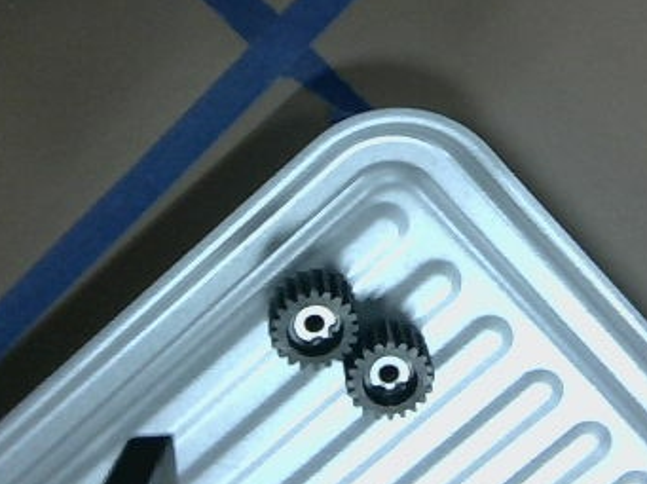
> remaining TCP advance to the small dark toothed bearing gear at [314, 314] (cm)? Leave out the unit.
4.9
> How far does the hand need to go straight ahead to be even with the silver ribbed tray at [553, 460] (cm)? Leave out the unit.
6.5
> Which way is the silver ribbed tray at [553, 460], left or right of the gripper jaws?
right
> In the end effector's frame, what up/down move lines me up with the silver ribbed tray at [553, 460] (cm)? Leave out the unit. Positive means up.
-3.4
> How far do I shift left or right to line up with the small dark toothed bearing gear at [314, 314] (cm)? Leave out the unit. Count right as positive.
-2.6
